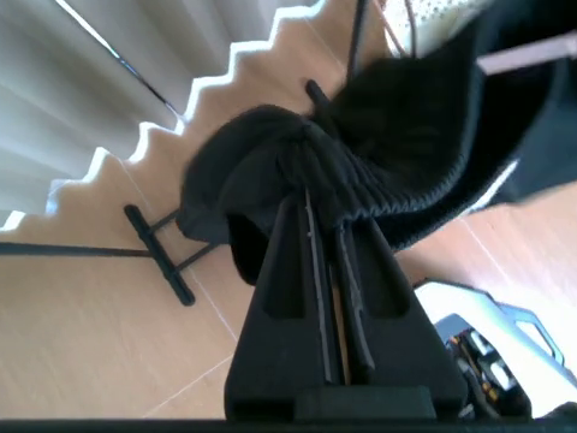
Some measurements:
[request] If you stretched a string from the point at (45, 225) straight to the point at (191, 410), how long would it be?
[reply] Approximately 84 centimeters.
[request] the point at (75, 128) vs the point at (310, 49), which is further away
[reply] The point at (310, 49).
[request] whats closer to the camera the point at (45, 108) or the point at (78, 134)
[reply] The point at (45, 108).
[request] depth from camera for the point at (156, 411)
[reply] Approximately 129 centimeters.
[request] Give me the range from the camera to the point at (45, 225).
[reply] Approximately 142 centimeters.
